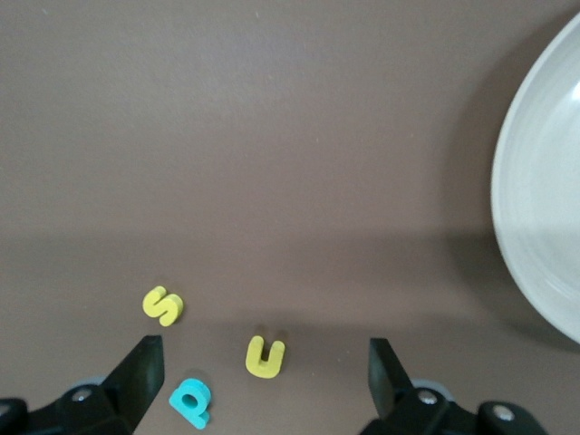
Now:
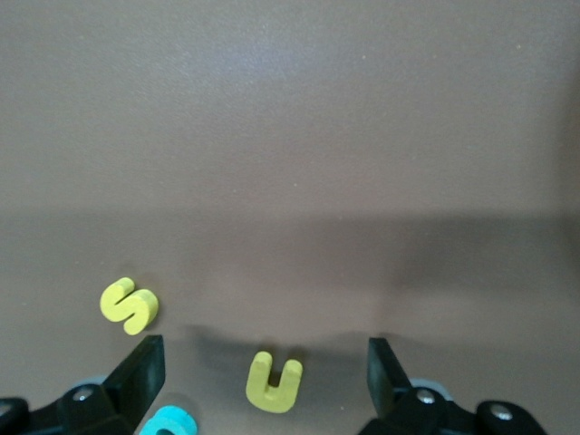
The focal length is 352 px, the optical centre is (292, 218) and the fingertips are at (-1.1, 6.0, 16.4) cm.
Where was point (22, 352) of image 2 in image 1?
[82, 343]
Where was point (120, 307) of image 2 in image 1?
[156, 307]
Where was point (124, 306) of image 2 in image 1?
[160, 306]
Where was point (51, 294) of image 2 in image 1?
[105, 299]
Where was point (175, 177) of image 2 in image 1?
[194, 215]
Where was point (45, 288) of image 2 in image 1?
[101, 295]
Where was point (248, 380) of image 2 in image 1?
[247, 355]
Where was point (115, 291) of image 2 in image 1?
[153, 295]
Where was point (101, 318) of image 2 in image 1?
[142, 315]
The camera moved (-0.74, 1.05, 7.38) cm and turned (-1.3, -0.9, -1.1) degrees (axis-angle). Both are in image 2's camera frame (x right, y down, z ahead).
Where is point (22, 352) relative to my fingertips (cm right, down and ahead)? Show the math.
Match in image 1: (82, 343)
Lens distortion: small
Corrected for the turn = (82, 343) rotated by (1.3, 0.9, 1.1) degrees = (89, 329)
Disparity in x = 89 − 22 = 67 px
Pixels from centre = 89 − 292 = -203 px
Depth = (focal length × move right − pixels from centre × move ahead) / disparity = (352 × (-0.74) − (-203) × 7.38) / 67 = (-260.48 − (-1498.14)) / 67 = 1237.66 / 67 = 18.5 cm
Right of the camera ≈ -14.4 cm
Down from the camera ≈ 7.1 cm
Offset = (right, down, depth) − fingertips = (-14.4, 7.1, 18.5) − (-1.1, 6.0, 16.4) = (-13.3, 1.1, 2.1) cm
Would closing now pinch that exact spot? no
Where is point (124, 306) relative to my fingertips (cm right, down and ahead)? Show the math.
Match in image 1: (160, 306)
Lens distortion: small
Corrected for the turn = (160, 306) rotated by (1.3, 0.9, 1.1) degrees = (165, 295)
Disparity in x = 165 − 124 = 41 px
Pixels from centre = 165 − 292 = -127 px
Depth = (focal length × move right − pixels from centre × move ahead) / disparity = (352 × (-0.74) − (-127) × 7.38) / 41 = (-260.48 − (-937.26)) / 41 = 676.78 / 41 = 16.5 cm
Right of the camera = (x − centre x) × depth / focal length = (124 − 292) × 16.5 / 352 = -7.9 cm
Down from the camera = (y − centre y) × depth / focal length = (306 − 218) × 16.5 / 352 = 4.1 cm
Offset = (right, down, depth) − fingertips = (-7.9, 4.1, 16.5) − (-1.1, 6.0, 16.4) = (-6.8, -1.9, 0.1) cm
Would closing now pinch that exact spot? no
